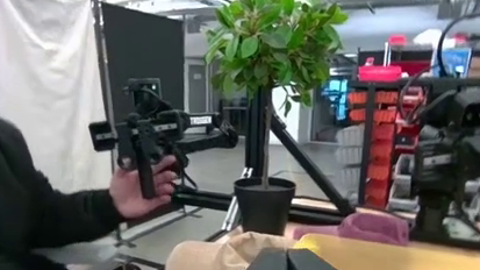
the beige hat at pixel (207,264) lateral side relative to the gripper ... left
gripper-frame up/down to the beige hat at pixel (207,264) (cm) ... down by 21
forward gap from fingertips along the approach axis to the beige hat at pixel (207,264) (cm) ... 34
